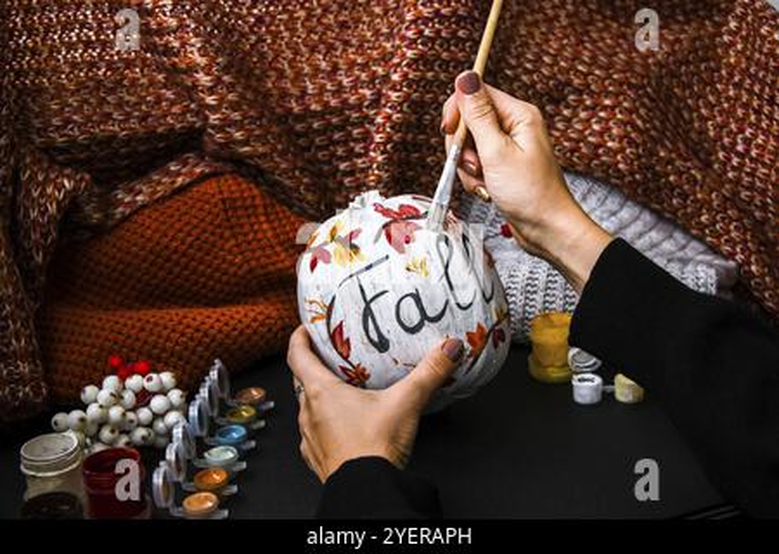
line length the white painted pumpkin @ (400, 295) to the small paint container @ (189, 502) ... 21.1 centimeters
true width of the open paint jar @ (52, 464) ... 4.1 centimeters
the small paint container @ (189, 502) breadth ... 2.4 centimeters
